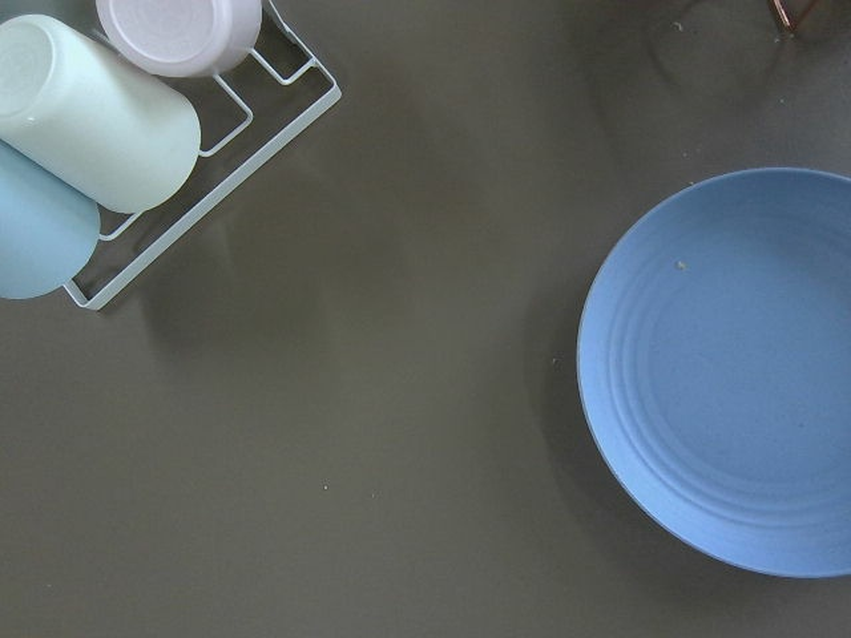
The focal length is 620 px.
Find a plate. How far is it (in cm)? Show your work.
Pixel: (713, 364)
Endpoints: (714, 178), (714, 556)
Size in pixels = 556 - 178 = 378 px
True size: about 21.1 cm
Depth = focal length * true size / size in pixels = 620 * 21.1 / 378 = 34.6 cm
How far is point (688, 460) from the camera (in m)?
0.36
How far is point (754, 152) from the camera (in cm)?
38.4
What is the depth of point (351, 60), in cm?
42.5
